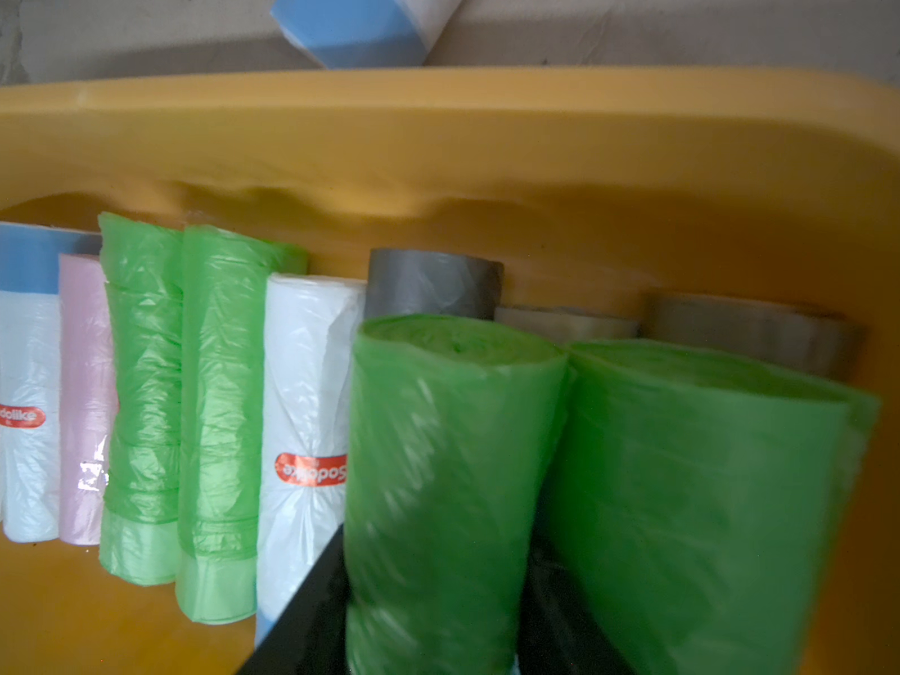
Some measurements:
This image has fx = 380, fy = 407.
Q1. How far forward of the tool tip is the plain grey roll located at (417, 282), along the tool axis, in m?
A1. Approx. 0.045 m.

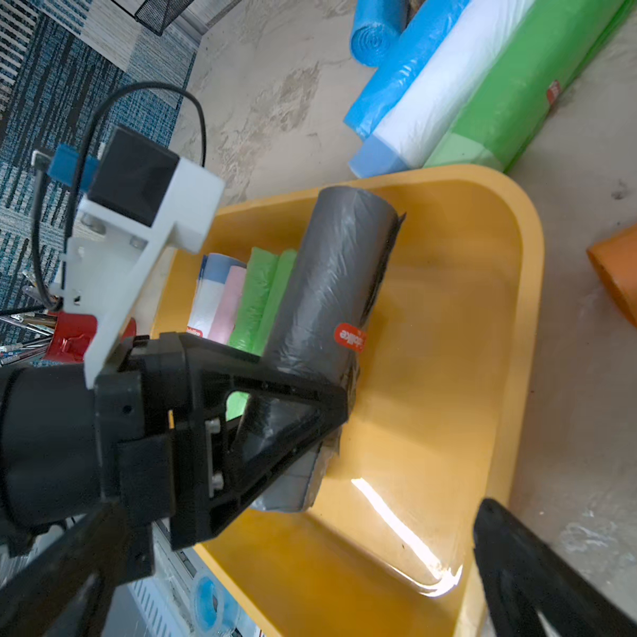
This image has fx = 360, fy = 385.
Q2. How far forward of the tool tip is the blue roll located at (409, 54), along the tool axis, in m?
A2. Approx. 0.263 m.

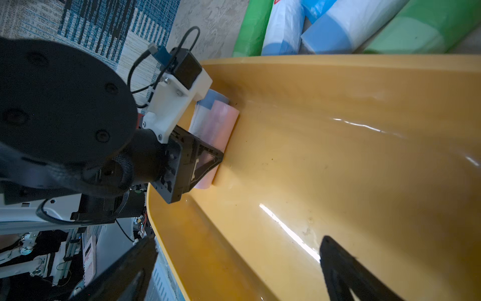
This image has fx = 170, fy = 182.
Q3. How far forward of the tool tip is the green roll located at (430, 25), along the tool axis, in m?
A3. Approx. 0.079 m.

